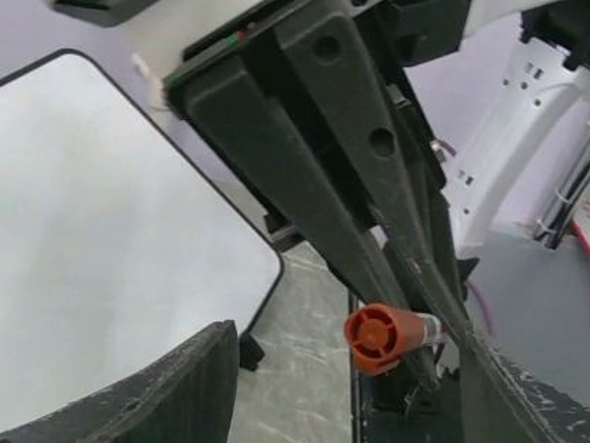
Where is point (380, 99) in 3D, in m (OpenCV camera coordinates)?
(0.027, -0.037, 0.190)

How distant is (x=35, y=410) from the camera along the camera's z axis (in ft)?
1.406

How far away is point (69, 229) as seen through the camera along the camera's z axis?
0.516 m

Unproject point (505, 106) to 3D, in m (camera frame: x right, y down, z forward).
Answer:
(0.177, -0.097, 0.509)

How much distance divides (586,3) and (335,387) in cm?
40.2

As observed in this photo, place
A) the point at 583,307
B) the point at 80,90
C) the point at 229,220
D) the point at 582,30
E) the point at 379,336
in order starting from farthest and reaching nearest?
the point at 583,307, the point at 229,220, the point at 80,90, the point at 582,30, the point at 379,336

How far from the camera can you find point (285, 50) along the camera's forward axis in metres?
0.183

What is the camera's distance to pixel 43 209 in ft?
1.672

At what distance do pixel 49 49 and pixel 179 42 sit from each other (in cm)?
68.6

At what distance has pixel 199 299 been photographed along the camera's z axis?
0.571 metres

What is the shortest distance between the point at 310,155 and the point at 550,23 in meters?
0.366

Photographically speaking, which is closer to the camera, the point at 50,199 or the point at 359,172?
the point at 359,172

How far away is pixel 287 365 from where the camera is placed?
61.0 centimetres

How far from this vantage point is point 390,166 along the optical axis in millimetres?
195

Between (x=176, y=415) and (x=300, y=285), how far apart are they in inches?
24.01

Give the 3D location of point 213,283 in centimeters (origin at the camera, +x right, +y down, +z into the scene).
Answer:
(-7.5, 6.0, 59.4)

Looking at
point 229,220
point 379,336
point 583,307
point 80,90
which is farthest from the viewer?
point 583,307

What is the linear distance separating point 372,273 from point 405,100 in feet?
0.216

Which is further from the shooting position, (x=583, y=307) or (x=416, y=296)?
(x=583, y=307)

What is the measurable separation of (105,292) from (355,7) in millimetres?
376

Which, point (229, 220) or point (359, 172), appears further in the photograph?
point (229, 220)

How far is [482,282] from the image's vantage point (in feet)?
2.558

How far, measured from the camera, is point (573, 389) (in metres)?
0.656
